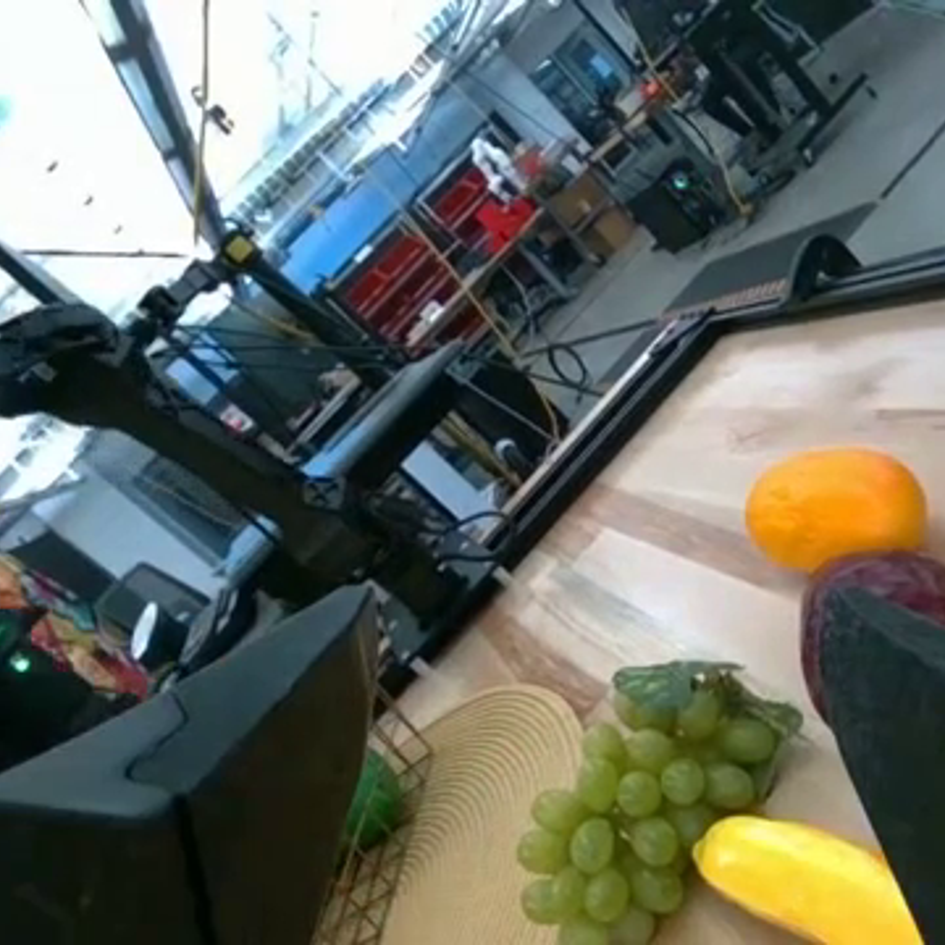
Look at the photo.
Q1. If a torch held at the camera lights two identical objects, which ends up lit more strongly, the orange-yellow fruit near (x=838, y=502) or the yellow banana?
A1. the yellow banana

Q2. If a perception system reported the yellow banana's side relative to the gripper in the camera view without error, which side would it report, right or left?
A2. right

